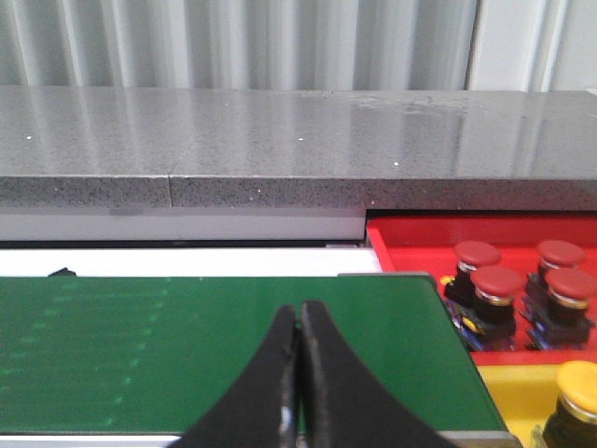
point (x=485, y=421) vs point (x=240, y=333) nearer:
Point (x=485, y=421).
point (x=421, y=366)-point (x=501, y=309) closer to camera:
Point (x=421, y=366).
camera-nearest of point (x=69, y=306) and point (x=248, y=243):
Point (x=69, y=306).
point (x=69, y=306) to point (x=485, y=421) straight line:
276 mm.
distance from point (x=501, y=309) to point (x=421, y=366):
109 mm.
point (x=559, y=417) depth (from camera):
268 mm.
d(point (x=559, y=417), point (x=240, y=333)):
196 mm.
